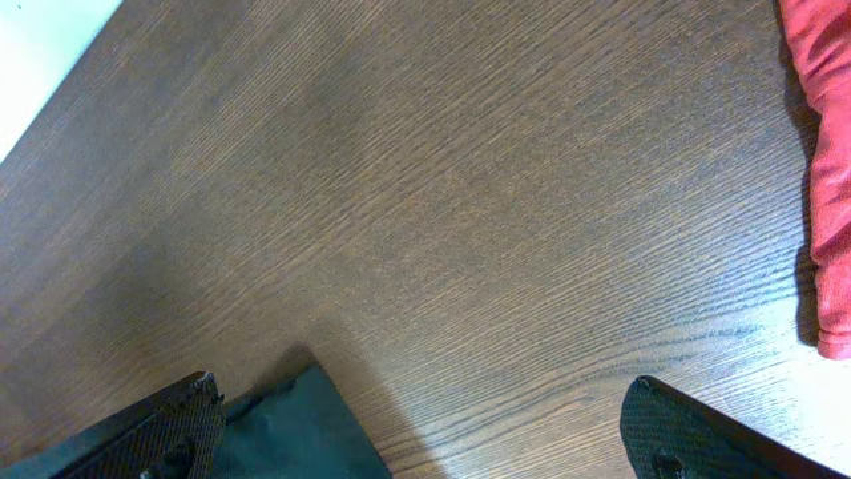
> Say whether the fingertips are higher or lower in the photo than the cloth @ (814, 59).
lower
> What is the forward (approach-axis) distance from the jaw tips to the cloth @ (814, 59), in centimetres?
14.6
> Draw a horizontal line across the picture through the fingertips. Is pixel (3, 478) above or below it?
below
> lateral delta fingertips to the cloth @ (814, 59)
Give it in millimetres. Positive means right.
182
